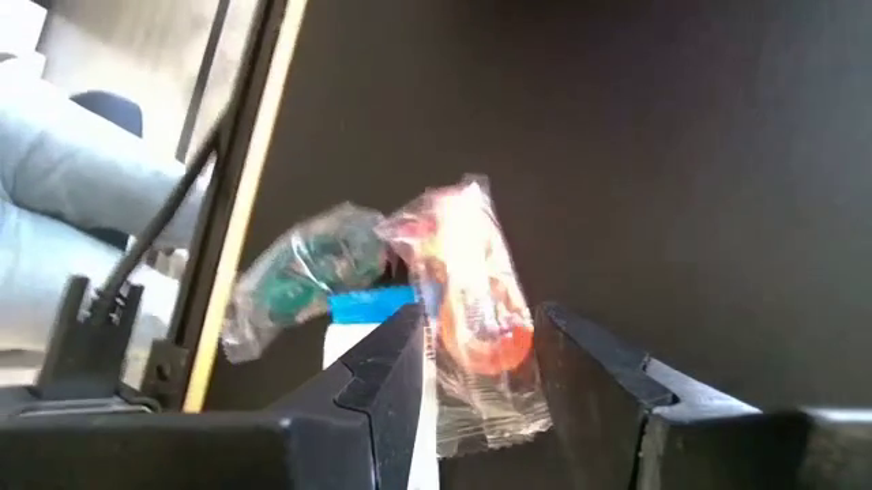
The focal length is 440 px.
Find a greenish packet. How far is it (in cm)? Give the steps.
Location: (303, 272)
Edges: (223, 325), (378, 226)
Apparent size = sqrt((378 - 223)**2 + (325 - 226)**2) = 184 px
True size ~ 6.1 cm
Distance = focal length * true size / apparent size = 440 * 6.1 / 184 = 14.6 cm
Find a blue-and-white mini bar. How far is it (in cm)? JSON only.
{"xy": [371, 306], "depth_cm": 12.8}
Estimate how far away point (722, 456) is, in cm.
4.5
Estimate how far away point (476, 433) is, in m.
0.113
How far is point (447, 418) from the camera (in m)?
0.115
